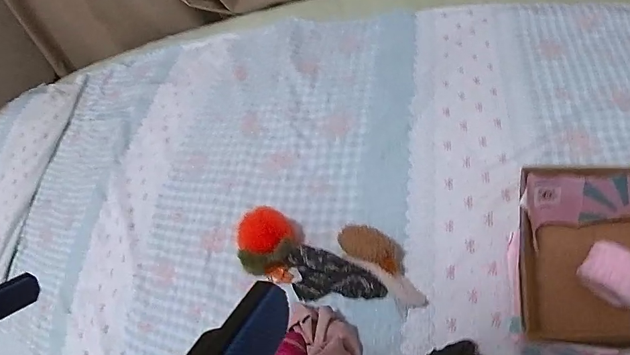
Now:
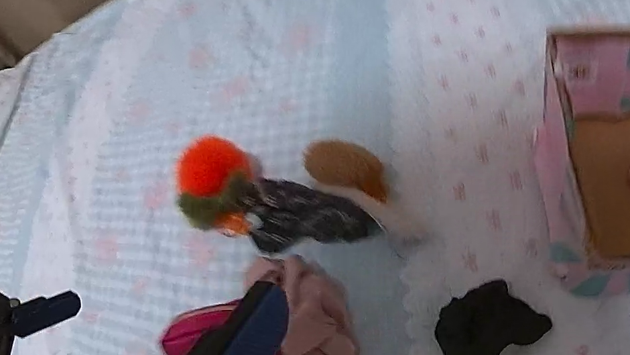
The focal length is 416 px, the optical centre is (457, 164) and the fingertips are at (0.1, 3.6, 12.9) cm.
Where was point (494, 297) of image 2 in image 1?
[464, 352]
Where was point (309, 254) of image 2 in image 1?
[336, 305]
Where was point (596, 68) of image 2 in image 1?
[560, 192]
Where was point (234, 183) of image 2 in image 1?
[284, 247]
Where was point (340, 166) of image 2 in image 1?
[365, 246]
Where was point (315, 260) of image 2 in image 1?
[339, 310]
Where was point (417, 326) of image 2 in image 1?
out of view
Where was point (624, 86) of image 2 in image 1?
[581, 205]
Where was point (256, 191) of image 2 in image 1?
[299, 254]
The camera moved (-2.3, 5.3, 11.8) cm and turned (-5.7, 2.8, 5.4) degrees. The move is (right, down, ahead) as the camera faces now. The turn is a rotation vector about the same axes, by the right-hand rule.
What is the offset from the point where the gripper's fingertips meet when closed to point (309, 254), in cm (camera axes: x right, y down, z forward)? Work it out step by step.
In image 1: (336, 305)
Lens distortion: too large to triangulate
Estimated depth ≈ 31.5 cm
Right of the camera ≈ -11.9 cm
Down from the camera ≈ 7.3 cm
Offset = (right, down, depth) - fingertips = (-11.9, 7.3, 31.5) - (0.1, 3.6, 12.9) = (-12.0, 3.7, 18.6) cm
Is that point where the fingertips would close? no
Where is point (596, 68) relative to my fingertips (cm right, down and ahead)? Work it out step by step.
In image 1: (560, 192)
Lens distortion: too large to triangulate
Estimated depth ≈ 29.8 cm
Right of the camera ≈ 10.6 cm
Down from the camera ≈ -7.2 cm
Offset = (right, down, depth) - fingertips = (10.6, -7.2, 29.8) - (0.1, 3.6, 12.9) = (10.5, -10.8, 16.9) cm
Is that point where the fingertips would close? no
